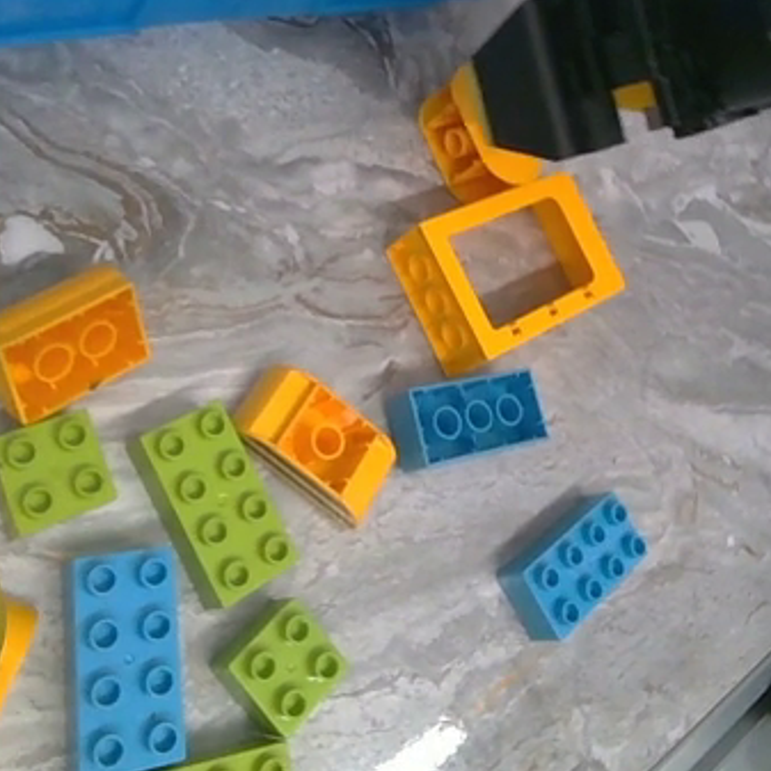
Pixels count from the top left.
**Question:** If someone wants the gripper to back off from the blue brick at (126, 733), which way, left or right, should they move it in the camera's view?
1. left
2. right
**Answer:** 2

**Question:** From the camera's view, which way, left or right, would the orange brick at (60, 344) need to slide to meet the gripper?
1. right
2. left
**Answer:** 1

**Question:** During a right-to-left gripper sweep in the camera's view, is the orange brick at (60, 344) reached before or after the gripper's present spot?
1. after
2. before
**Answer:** 1

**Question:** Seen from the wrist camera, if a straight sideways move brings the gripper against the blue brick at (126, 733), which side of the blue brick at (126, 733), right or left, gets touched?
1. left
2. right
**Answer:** 2

